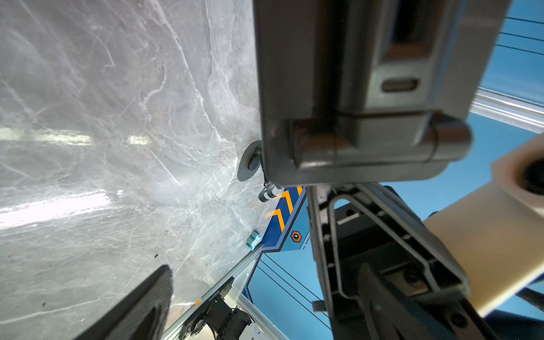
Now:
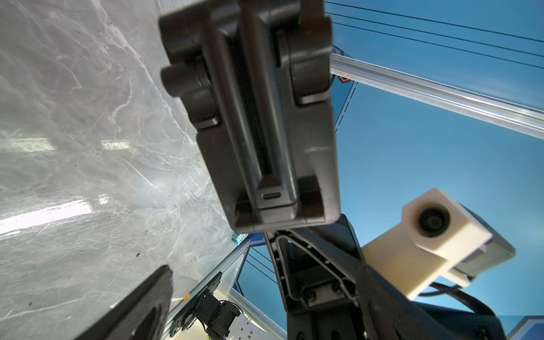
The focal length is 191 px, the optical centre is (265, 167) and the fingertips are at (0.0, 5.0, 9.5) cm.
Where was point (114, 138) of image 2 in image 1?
[143, 126]
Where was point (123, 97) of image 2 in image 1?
[157, 82]
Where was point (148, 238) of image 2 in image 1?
[168, 238]
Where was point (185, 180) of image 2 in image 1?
[209, 179]
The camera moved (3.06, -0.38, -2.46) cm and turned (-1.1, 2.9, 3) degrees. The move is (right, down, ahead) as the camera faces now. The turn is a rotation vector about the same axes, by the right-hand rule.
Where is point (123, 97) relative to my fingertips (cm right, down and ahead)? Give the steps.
In image 1: (157, 82)
Lens distortion: small
With the camera's turn undone = (157, 82) rotated by (1.1, -2.9, -3) degrees = (138, 81)
Parallax in y = 81 - 97 = -16 px
Pixels from centre = 81 - 167 = -86 px
Depth = (focal length * move down - pixels from centre * move ahead) / parallax = (191 * (-0.38) - (-86) * (-2.46)) / (-16) = (-72.58 - 211.56) / (-16) = -284.14 / (-16) = 17.8 cm
Right of the camera ≈ -13.3 cm
Down from the camera ≈ -6.1 cm
Offset = (right, down, depth) - fingertips = (-13.3, -6.1, 17.8) - (0.0, 5.0, 9.5) = (-13.3, -11.1, 8.3) cm
Would the fingertips close on that exact spot? no
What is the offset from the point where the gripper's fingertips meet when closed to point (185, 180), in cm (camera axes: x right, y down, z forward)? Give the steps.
In image 1: (209, 179)
Lens distortion: small
With the camera's turn undone = (209, 179) rotated by (1.1, -2.9, -3) degrees = (199, 179)
Parallax in x = 199 - 185 = 14 px
Pixels from centre = 199 - 265 = -66 px
Depth = (focal length * move right - pixels from centre * move ahead) / parallax = (191 * 3.06 - (-66) * (-2.46)) / 14 = (584.46 - 162.36) / 14 = 422.1 / 14 = 30.2 cm
Right of the camera = (x - centre x) * depth / focal length = (185 - 265) * 30.2 / 191 = -12.6 cm
Down from the camera = (y - centre y) * depth / focal length = (180 - 167) * 30.2 / 191 = 2.1 cm
Offset = (right, down, depth) - fingertips = (-12.6, 2.1, 30.2) - (0.0, 5.0, 9.5) = (-12.6, -2.9, 20.7) cm
Would the fingertips close on that exact spot? no
